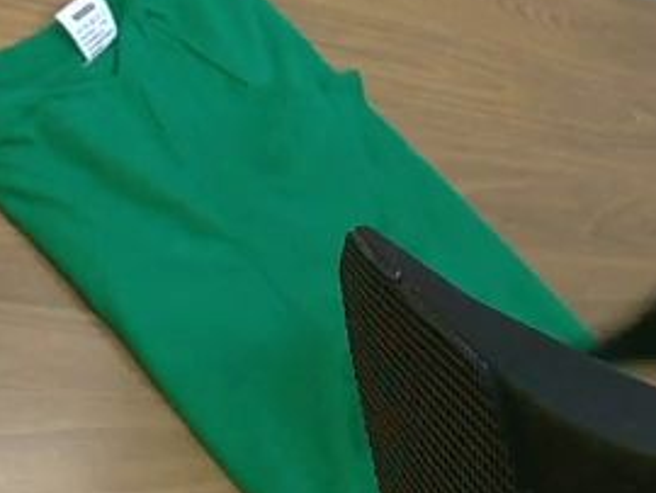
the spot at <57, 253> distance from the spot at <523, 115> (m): 0.40
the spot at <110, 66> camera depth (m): 0.48
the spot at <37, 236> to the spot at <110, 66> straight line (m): 0.11
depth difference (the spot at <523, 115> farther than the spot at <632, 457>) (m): 0.64
